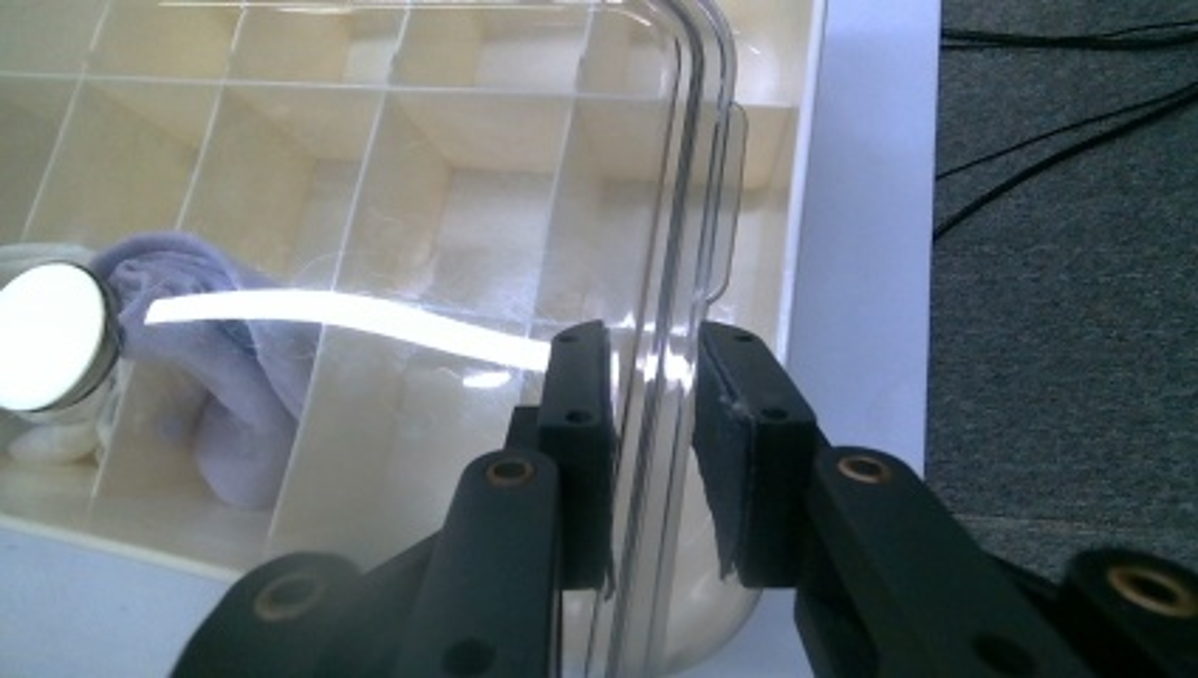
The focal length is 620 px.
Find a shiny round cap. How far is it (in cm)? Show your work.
Pixel: (49, 340)
Endpoints: (60, 264), (60, 408)
Size in pixels = 408 - 264 = 144 px
Physical size: about 3.8 cm
Depth = focal length * physical size / size in pixels = 620 * 3.8 / 144 = 16.4 cm
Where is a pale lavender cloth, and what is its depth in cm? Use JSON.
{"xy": [213, 382], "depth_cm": 16.3}
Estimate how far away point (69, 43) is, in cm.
24.6
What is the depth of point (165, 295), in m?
0.151
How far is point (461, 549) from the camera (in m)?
0.058
